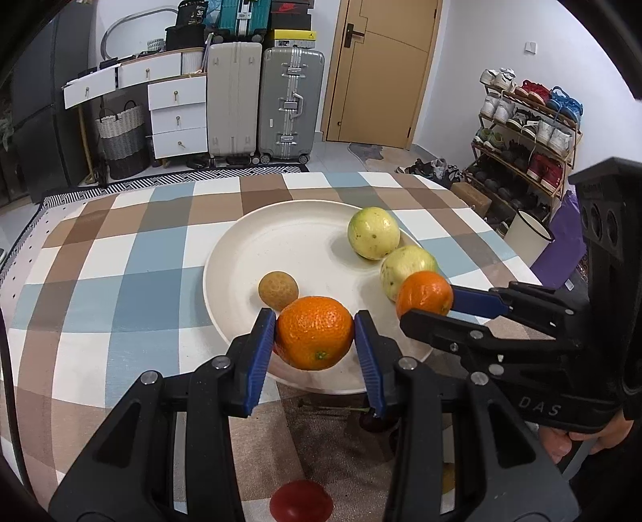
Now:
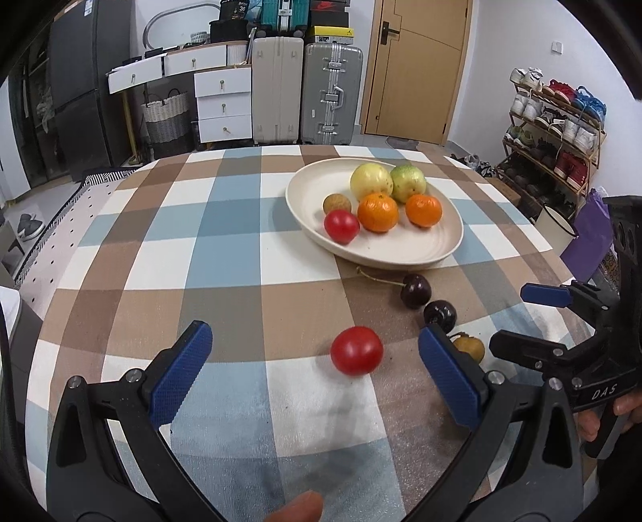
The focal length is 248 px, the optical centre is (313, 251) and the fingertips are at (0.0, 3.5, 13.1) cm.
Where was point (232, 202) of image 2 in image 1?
[150, 275]
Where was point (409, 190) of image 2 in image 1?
[376, 245]
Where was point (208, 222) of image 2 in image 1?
[123, 309]
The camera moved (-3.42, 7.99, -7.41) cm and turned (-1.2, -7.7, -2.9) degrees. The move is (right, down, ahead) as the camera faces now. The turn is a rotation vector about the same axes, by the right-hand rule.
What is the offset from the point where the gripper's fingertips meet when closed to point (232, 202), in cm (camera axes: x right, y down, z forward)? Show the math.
In image 1: (150, 275)
Lens distortion: too large to triangulate
Estimated depth: about 31.8 cm
Right of the camera: about -11.1 cm
Down from the camera: about -6.7 cm
Offset = (right, down, depth) - fingertips = (-11.1, -6.7, 31.8) - (0.0, 3.5, 13.1) = (-11.1, -10.2, 18.7) cm
Between the fingers? no
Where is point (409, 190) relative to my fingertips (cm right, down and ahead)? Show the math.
In image 1: (376, 245)
Lens distortion: too large to triangulate
Estimated depth: about 30.7 cm
Right of the camera: about 12.7 cm
Down from the camera: about -8.3 cm
Offset = (right, down, depth) - fingertips = (12.7, -8.3, 30.7) - (0.0, 3.5, 13.1) = (12.7, -11.8, 17.6) cm
Between the fingers? no
